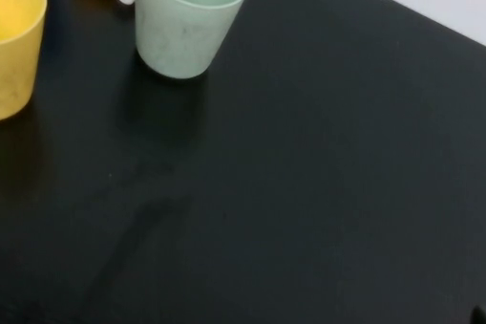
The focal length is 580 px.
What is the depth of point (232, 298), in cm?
38.0
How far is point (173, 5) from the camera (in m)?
0.39
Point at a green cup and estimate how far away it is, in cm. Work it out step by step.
Position in the image: (188, 7)
Opposite edges: (135, 14), (237, 14)
Size in pixels = 237 - 135 = 102 px
Actual size ≈ 7.4 cm
Distance from the camera = focal length * actual size / size in pixels = 580 * 7.4 / 102 = 42.1 cm
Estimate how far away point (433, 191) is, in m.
0.49
